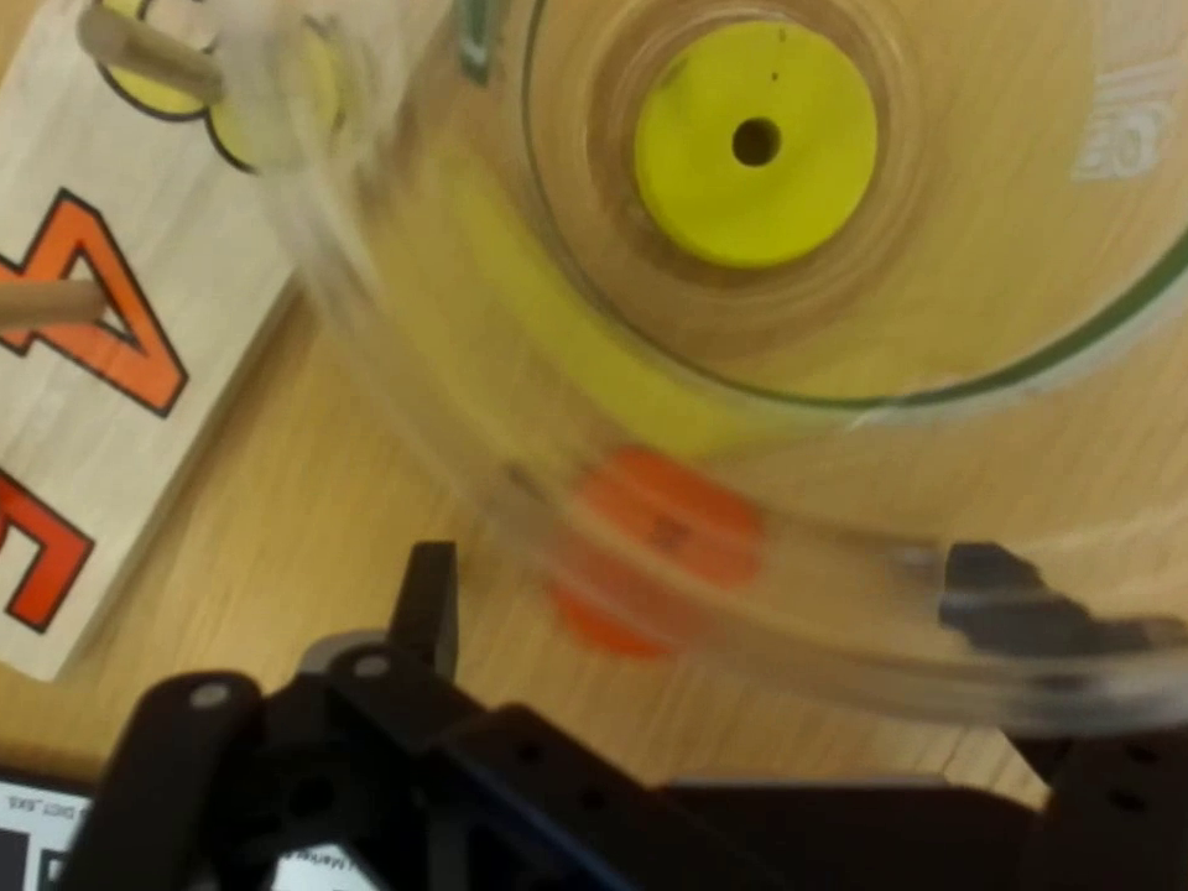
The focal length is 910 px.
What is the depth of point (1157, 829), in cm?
8.1
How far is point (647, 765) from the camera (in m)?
0.175
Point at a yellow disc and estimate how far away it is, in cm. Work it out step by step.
Pixel: (756, 140)
Endpoints: (635, 144), (876, 144)
Size in the image = 876 - 635 = 241 px
True size ≈ 3.7 cm
Distance = focal length · true size / size in the image = 910 · 3.7 / 241 = 14.0 cm
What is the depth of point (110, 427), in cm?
15.3
